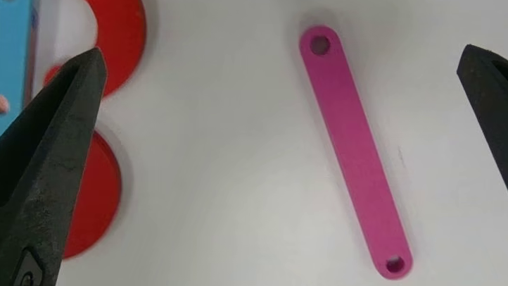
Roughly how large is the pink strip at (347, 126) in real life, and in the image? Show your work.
Real size ≈ 12.8 cm
Edges: (313, 26), (399, 278)
Size in pixels = √((399 - 313)² + (278 - 26)²) = 266 px
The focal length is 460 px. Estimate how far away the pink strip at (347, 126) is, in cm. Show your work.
Distance from the camera = focal length · real size / size in pixels = 460 · 12.8 / 266 = 22.1 cm
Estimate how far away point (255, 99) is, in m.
0.21
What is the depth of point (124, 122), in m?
0.21
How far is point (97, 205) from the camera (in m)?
0.21
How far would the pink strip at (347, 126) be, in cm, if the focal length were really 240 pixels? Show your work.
Distance from the camera = focal length · real size / size in pixels = 240 · 12.8 / 266 = 11.5 cm
